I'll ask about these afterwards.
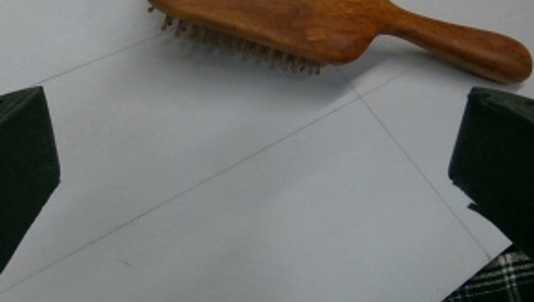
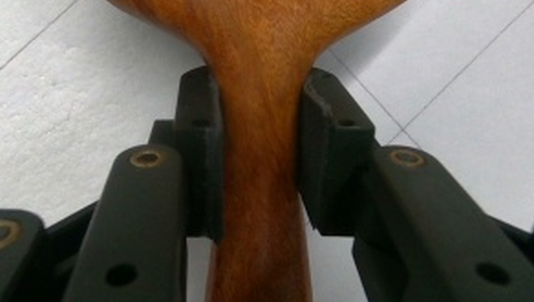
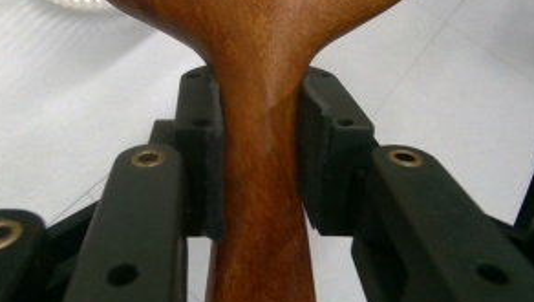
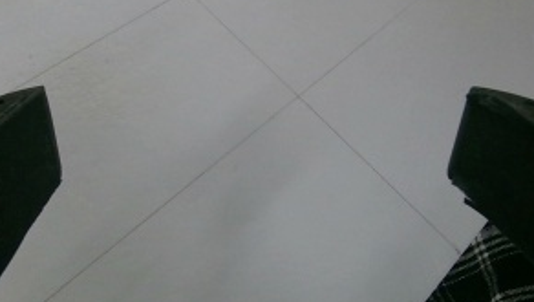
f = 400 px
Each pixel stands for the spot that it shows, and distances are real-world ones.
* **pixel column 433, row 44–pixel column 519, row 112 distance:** 0.19 meters
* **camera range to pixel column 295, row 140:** 0.20 meters
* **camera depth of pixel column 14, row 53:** 0.19 meters
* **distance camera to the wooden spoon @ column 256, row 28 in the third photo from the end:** 0.09 meters
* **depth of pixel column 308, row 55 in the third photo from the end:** 0.09 meters
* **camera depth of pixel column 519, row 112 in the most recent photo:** 0.08 meters
